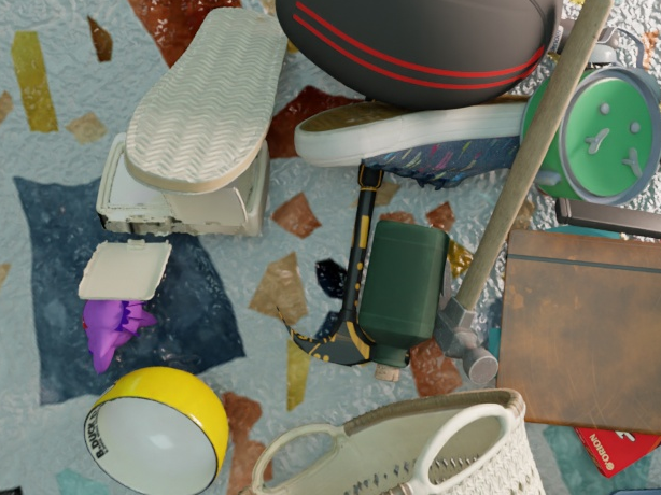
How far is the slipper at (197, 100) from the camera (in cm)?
84.5
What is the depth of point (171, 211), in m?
0.792
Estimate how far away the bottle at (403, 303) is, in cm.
83.8
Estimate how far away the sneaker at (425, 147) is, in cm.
86.7
